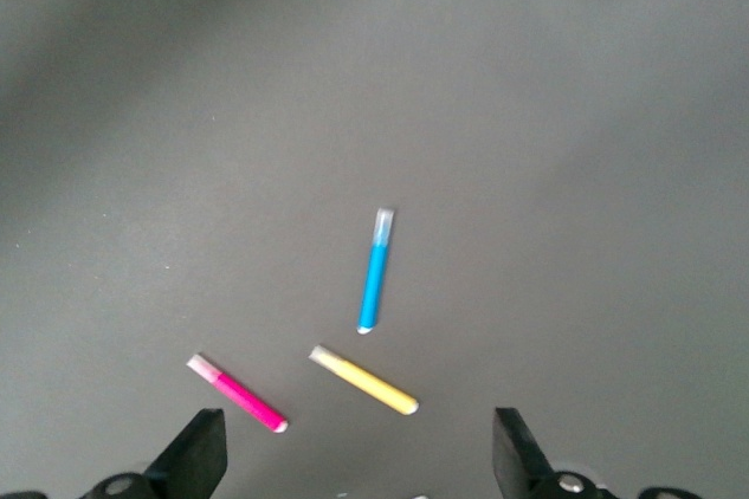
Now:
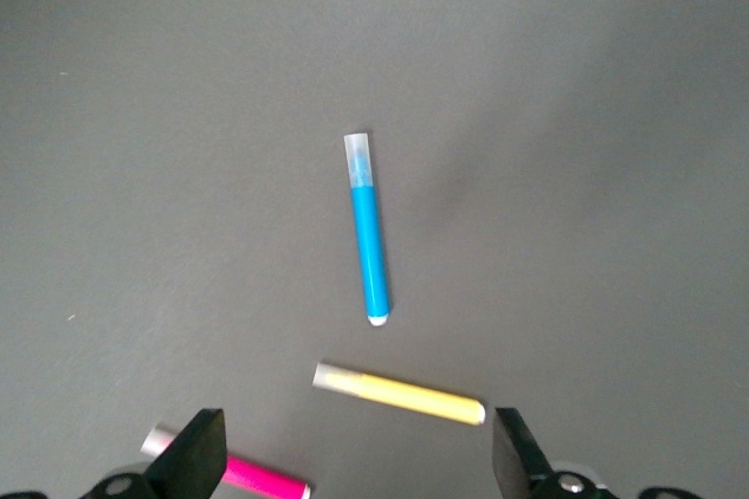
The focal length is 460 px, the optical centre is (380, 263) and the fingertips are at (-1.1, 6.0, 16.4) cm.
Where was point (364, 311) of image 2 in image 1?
[356, 322]
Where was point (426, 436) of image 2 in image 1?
[373, 412]
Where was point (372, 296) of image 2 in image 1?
[364, 314]
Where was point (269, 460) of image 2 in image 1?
[264, 395]
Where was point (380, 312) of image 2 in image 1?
[367, 325]
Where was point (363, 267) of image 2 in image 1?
[364, 294]
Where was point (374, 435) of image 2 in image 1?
[339, 401]
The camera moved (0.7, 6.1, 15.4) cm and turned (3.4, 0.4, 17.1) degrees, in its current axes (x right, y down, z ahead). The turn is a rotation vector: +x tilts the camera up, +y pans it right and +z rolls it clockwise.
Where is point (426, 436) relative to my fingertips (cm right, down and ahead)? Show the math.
Same point in image 1: (373, 412)
Lens distortion: small
Corrected for the turn = (373, 412) rotated by (-3.4, -0.4, -17.1) degrees = (419, 438)
Shift in x = 419 - 426 = -7 px, too small to triangulate
Estimated depth ≈ 36.1 cm
Right of the camera = (x - centre x) × depth / focal length = (426 - 380) × 36.1 / 460 = 3.6 cm
Down from the camera = (y - centre y) × depth / focal length = (436 - 263) × 36.1 / 460 = 13.6 cm
From the fingertips = (right, down, depth) - fingertips = (3.6, 13.6, 36.1) - (-1.1, 6.0, 16.4) = (4.7, 7.6, 19.7) cm
Would the fingertips close on that exact spot? no
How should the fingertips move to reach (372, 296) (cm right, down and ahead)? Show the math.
Same point in image 1: (364, 314)
Lens distortion: small
Corrected for the turn = (364, 314) rotated by (-3.4, -0.4, -17.1) degrees = (381, 344)
Shift in y = 344 - 296 = 48 px
Pixels from centre = 344 - 263 = 81 px
Depth = (focal length × move down - pixels from centre × move ahead) / shift = (460 × 6.1 - 81 × 15.4) / 48 = (2806 - 1247.4) / 48 = 1558.6 / 48 = 32.5 cm
Right of the camera = (x - centre x) × depth / focal length = (372 - 380) × 32.5 / 460 = -0.6 cm
Down from the camera = (y - centre y) × depth / focal length = (296 - 263) × 32.5 / 460 = 2.3 cm
From the fingertips = (right, down, depth) - fingertips = (-0.6, 2.3, 32.5) - (-1.1, 6.0, 16.4) = (0.5, -3.7, 16.1) cm
Would the fingertips close on that exact spot? no
